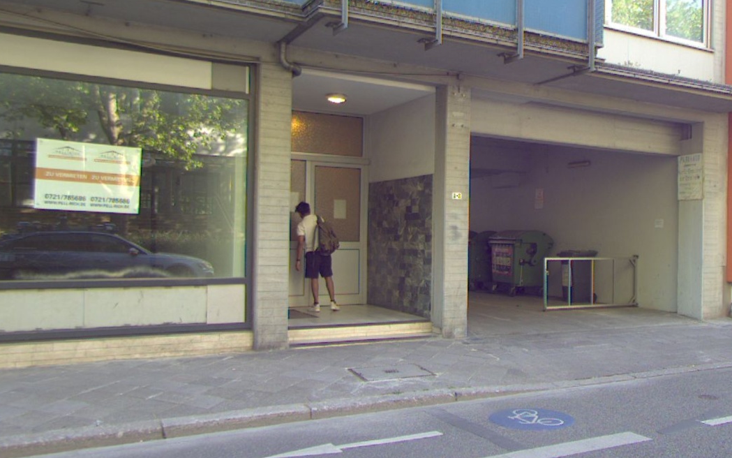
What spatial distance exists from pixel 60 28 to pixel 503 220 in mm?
11795

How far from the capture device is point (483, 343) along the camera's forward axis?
8.85 metres

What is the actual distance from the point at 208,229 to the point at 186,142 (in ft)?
8.70

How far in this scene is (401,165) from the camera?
409 inches

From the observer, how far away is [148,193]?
1735cm

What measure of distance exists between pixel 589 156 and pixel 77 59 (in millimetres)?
10222

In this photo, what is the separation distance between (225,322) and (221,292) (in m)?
0.34

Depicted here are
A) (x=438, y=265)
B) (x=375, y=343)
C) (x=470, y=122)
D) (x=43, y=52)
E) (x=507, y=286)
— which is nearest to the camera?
(x=43, y=52)

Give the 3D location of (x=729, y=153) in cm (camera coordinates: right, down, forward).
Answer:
(650, -129, 1165)

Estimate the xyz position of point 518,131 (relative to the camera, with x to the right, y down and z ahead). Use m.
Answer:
(2.42, -1.47, 10.59)

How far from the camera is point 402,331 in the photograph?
9235mm

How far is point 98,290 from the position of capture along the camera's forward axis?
7.77m

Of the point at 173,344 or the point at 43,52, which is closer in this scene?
the point at 43,52

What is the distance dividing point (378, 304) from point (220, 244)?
2.85 meters

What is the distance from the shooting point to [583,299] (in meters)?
12.7

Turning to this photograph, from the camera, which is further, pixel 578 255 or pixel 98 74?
pixel 578 255

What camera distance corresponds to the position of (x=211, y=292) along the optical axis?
8263 millimetres

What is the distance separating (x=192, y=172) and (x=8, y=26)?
4.38 m

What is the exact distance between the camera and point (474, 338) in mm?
9124

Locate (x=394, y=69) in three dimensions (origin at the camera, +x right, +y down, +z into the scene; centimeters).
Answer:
(39, -203, 910)

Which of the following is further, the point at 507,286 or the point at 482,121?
the point at 507,286

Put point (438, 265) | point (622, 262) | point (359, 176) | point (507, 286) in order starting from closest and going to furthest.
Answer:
point (438, 265)
point (359, 176)
point (622, 262)
point (507, 286)

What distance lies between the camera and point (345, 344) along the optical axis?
8595 millimetres
